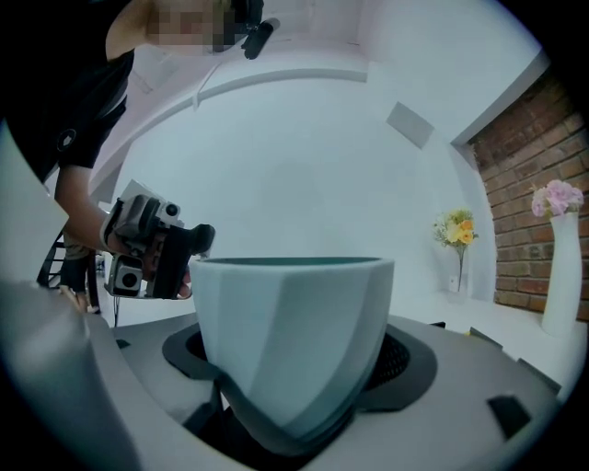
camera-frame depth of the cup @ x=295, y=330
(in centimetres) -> 4.7
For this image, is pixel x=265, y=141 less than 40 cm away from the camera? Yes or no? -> No
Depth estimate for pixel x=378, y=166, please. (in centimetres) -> 49.4
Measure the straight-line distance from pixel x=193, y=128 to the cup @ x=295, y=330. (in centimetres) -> 111.7
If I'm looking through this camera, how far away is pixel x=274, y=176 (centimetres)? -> 52.8
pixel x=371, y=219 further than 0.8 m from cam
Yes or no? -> No
